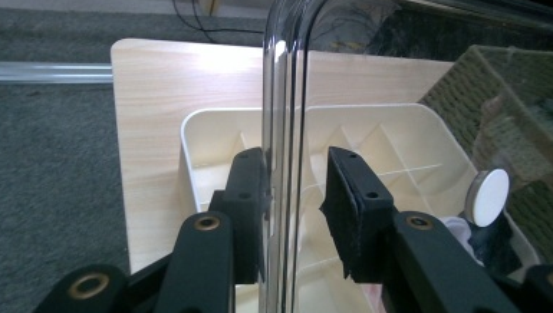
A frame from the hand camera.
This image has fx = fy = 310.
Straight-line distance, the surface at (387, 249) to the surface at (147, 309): 0.05 m.
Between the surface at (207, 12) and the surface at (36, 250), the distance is 1.23 m.
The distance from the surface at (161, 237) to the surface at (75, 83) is 1.01 m.
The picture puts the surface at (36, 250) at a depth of 0.75 m.
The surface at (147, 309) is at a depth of 0.06 m.
